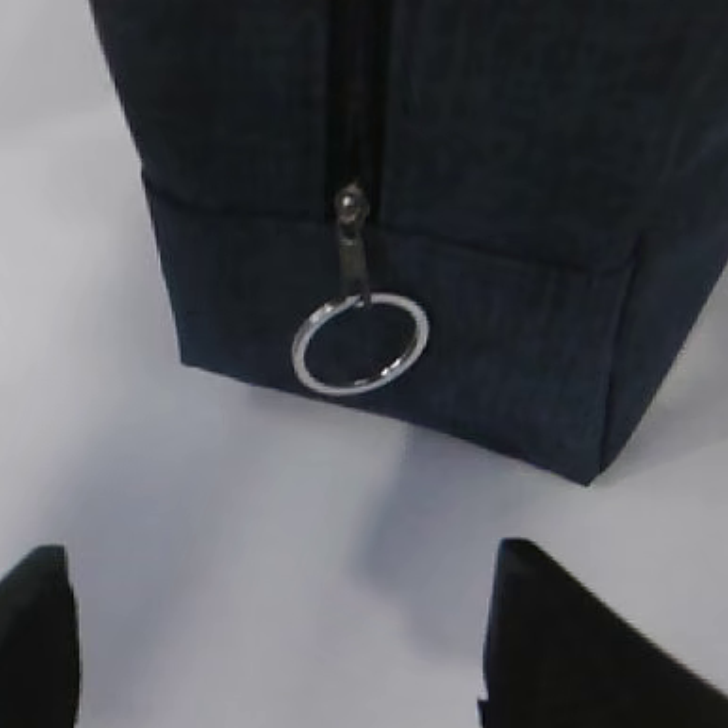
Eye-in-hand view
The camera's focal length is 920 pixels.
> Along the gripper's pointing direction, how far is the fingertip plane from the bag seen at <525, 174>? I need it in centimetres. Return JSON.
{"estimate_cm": 5.5}
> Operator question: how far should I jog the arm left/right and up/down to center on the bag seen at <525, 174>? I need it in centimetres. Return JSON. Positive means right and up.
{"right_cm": 4.3, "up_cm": 4.6}
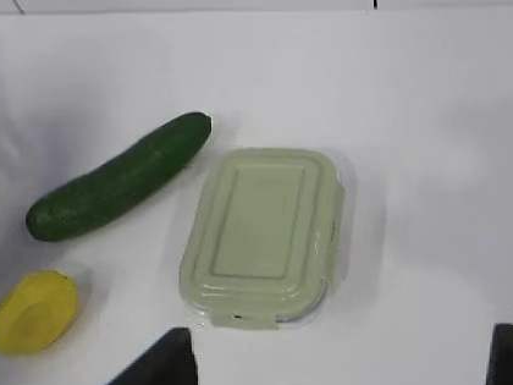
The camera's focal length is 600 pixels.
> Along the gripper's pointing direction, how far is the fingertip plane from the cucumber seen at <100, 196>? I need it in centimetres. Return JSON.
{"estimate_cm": 36.1}
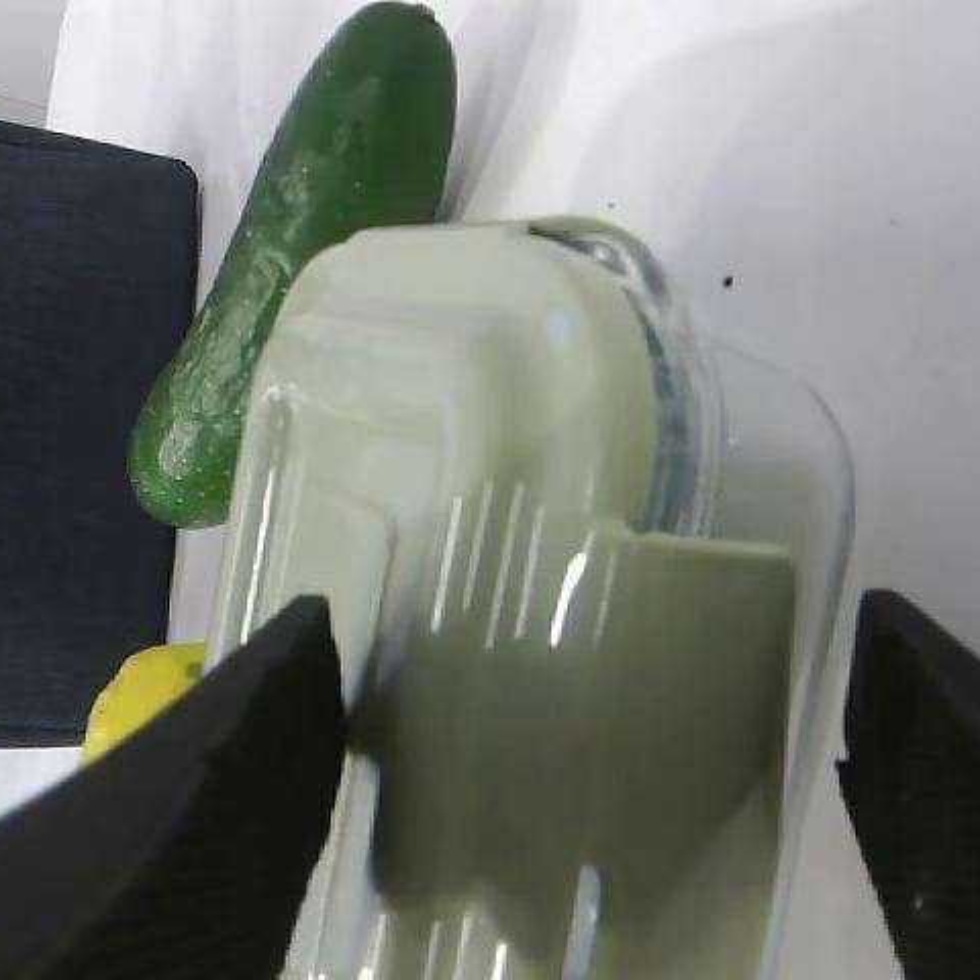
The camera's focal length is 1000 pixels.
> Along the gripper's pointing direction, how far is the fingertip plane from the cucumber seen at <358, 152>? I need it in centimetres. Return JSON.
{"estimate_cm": 13.1}
